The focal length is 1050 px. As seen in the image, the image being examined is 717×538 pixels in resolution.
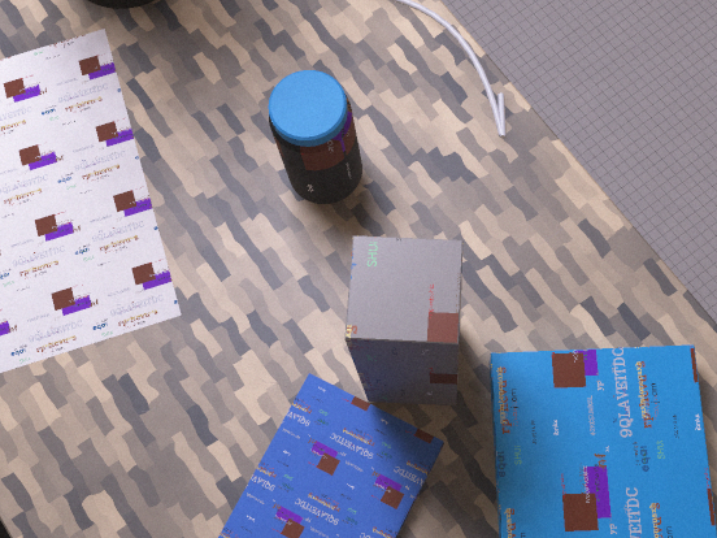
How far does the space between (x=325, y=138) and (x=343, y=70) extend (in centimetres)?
18.0

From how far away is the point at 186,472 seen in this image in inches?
34.12

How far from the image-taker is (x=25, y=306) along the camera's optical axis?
92.4 centimetres

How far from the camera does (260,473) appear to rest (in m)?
0.846

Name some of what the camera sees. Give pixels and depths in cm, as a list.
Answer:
- box (602, 461): 80.6 cm

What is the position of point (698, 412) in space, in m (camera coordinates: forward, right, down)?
(0.812, 0.268, 0.113)

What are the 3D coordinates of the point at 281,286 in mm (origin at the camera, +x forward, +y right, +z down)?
(911, -67, 15)

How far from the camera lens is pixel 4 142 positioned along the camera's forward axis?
3.204 ft

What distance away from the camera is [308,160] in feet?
2.749

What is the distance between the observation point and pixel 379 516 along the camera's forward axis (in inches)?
32.57

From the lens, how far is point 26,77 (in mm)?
996

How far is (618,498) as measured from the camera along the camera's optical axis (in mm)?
797
